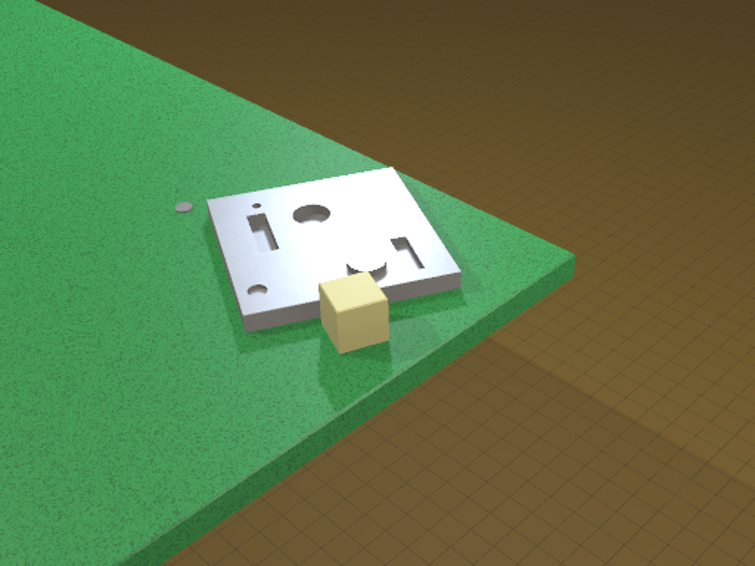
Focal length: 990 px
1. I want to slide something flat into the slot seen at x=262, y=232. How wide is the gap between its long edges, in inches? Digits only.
0.7
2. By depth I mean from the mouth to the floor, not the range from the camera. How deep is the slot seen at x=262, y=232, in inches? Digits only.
0.5
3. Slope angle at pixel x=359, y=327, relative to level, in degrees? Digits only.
90
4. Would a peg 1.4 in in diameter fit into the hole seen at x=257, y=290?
nope
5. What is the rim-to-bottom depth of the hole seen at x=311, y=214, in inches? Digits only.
0.4
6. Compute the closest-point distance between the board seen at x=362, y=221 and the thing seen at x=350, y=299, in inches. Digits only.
0.3
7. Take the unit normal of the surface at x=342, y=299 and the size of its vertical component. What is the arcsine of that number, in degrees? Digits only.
90
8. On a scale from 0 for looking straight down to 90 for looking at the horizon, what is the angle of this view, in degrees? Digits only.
54
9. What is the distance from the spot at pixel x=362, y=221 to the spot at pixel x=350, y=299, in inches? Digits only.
6.6
